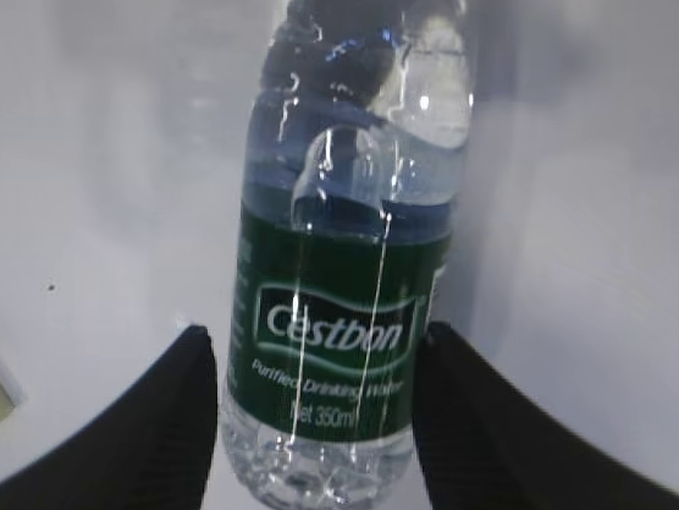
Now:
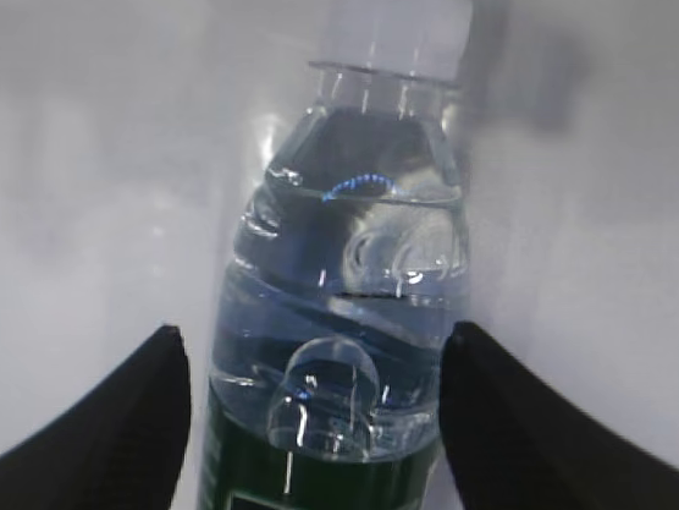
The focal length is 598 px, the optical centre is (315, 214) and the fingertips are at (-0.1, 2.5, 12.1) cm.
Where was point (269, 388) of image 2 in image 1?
[291, 176]
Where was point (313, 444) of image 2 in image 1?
[330, 227]
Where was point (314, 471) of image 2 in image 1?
[331, 251]
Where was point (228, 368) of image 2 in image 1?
[256, 171]
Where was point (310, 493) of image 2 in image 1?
[328, 273]
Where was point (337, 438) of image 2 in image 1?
[352, 221]
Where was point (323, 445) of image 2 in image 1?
[339, 227]
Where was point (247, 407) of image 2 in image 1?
[272, 203]
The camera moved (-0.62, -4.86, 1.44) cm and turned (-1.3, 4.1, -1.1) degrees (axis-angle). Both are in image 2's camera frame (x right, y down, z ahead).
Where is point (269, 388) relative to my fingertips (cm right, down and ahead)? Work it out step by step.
Same point in image 1: (291, 176)
Lens distortion: small
Corrected for the turn = (291, 176) rotated by (1.3, -4.1, 1.1) degrees = (249, 161)
Parallax in y = 161 - 388 = -227 px
Pixels from centre = 161 - 214 = -53 px
Depth = (focal length * move down - pixels from centre * move ahead) / parallax = (598 * (-4.86) - (-53) * 1.44) / (-227) = (-2906.28 - (-76.32)) / (-227) = -2829.96 / (-227) = 12.5 cm
Right of the camera = (x - centre x) * depth / focal length = (269 - 315) * 12.5 / 598 = -1.0 cm
Down from the camera = (y - centre y) * depth / focal length = (388 - 214) * 12.5 / 598 = 3.6 cm
From the fingertips = (right, down, depth) - fingertips = (-1.0, 3.6, 12.5) - (-0.1, 2.5, 12.1) = (-0.9, 1.1, 0.4) cm
Between the fingers? maybe
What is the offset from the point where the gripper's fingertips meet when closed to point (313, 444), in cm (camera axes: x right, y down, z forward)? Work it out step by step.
Same point in image 1: (330, 227)
Lens distortion: small
Corrected for the turn = (330, 227) rotated by (1.3, -4.1, 1.1) degrees = (287, 213)
Parallax in y = 213 - 444 = -231 px
Pixels from centre = 213 - 214 = -1 px
Depth = (focal length * move down - pixels from centre * move ahead) / parallax = (598 * (-4.86) - (-1) * 1.44) / (-231) = (-2906.28 - (-1.44)) / (-231) = -2904.84 / (-231) = 12.6 cm
Right of the camera = (x - centre x) * depth / focal length = (313 - 315) * 12.6 / 598 = 0.0 cm
Down from the camera = (y - centre y) * depth / focal length = (444 - 214) * 12.6 / 598 = 4.8 cm
From the fingertips = (right, down, depth) - fingertips = (0.0, 4.8, 12.6) - (-0.1, 2.5, 12.1) = (0.1, 2.3, 0.5) cm
Between the fingers? no
